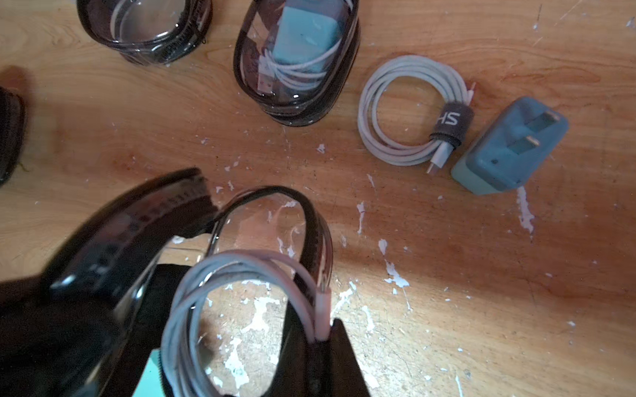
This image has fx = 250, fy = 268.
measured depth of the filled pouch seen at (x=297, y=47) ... 0.171 m
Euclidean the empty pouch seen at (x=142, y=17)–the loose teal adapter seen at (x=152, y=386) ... 0.299 m
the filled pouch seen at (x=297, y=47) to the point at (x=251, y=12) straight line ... 0.042 m
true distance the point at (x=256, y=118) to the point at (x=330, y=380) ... 0.182 m
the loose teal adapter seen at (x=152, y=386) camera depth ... 0.173 m
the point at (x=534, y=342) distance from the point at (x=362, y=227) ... 0.120 m
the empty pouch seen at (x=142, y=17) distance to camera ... 0.241 m
